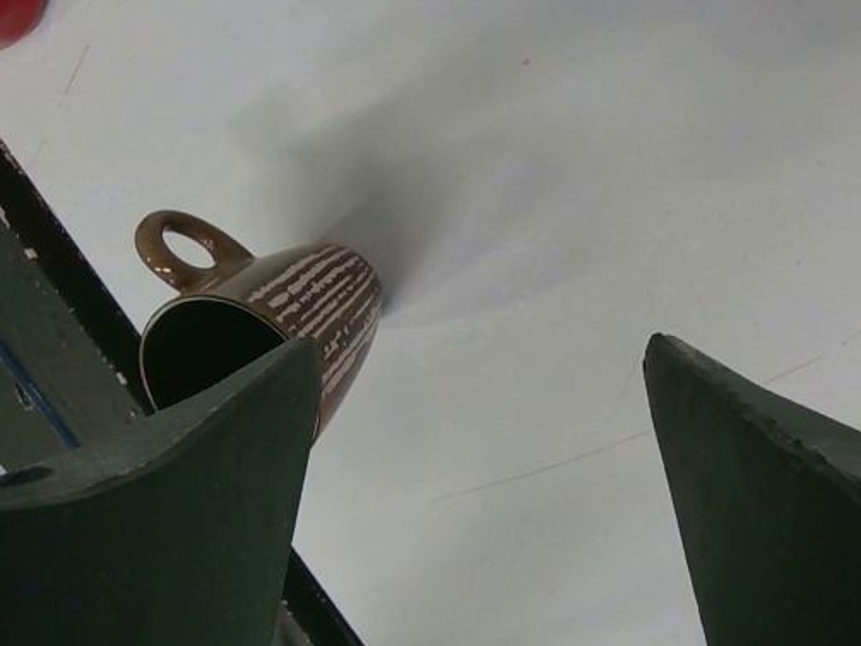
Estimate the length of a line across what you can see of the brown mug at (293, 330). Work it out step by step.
True span ~ 7.4 cm
Opposite edges: (159, 308), (371, 343)
Span in the image = sqrt((371 - 159)**2 + (343 - 308)**2) = 215 px
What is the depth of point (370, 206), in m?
0.279
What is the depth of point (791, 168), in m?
0.234
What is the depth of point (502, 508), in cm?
31.9
